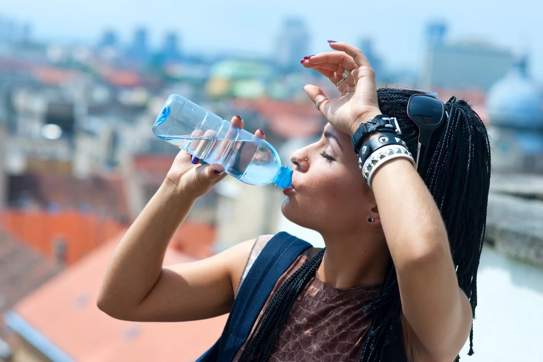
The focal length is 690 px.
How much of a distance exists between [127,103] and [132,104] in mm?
1732

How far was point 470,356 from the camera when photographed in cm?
263

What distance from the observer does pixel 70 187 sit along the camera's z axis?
133 ft

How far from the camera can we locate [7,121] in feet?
252

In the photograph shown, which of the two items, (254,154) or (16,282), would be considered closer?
(254,154)

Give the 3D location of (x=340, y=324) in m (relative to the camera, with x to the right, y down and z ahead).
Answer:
(0.19, 0.39, 1.85)

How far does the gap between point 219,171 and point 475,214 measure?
0.71 meters

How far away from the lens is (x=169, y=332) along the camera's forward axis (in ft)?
35.6

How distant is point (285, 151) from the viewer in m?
30.6

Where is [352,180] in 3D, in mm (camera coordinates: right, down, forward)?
(220, -2, 1861)

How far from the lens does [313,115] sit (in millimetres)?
69312

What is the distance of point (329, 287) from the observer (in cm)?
195

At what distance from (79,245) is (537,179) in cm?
2903

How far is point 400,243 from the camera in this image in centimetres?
155

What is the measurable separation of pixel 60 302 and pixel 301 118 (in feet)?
163

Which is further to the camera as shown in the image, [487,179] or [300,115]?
[300,115]

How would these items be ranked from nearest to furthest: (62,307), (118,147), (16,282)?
(62,307) < (16,282) < (118,147)

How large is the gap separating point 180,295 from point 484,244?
1304 mm

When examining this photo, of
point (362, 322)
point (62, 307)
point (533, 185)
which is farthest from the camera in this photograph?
point (62, 307)

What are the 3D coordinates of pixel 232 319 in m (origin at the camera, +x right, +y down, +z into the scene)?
(-0.11, 0.40, 2.00)

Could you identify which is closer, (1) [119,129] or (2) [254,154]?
(2) [254,154]

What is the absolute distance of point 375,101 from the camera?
1.76 m

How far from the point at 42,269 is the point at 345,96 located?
24684mm
